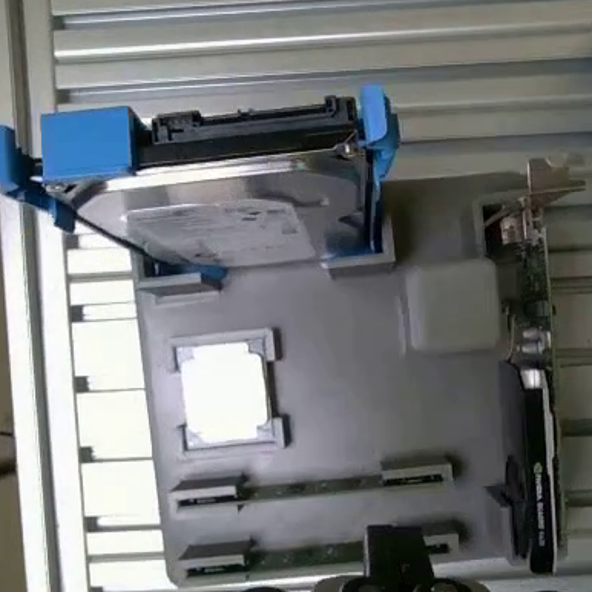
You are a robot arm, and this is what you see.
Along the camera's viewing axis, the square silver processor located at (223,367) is 31 centimetres out.
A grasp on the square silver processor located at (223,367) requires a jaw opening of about 5 centimetres.
